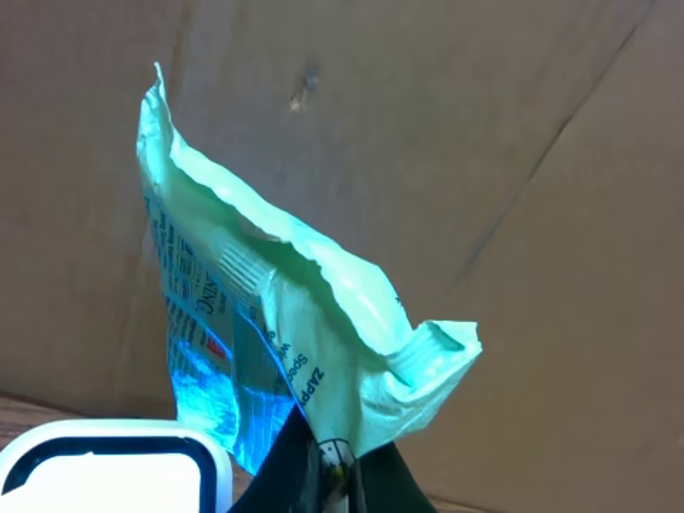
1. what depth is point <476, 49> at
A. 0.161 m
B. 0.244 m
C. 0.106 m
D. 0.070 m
A
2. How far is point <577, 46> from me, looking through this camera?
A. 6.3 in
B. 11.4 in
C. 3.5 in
A
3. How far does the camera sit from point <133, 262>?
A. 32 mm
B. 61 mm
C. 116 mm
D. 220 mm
D
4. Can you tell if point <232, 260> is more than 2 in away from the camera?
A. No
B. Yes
B
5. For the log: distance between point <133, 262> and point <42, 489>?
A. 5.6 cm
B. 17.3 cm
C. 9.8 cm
C
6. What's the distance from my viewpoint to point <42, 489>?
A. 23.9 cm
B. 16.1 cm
B
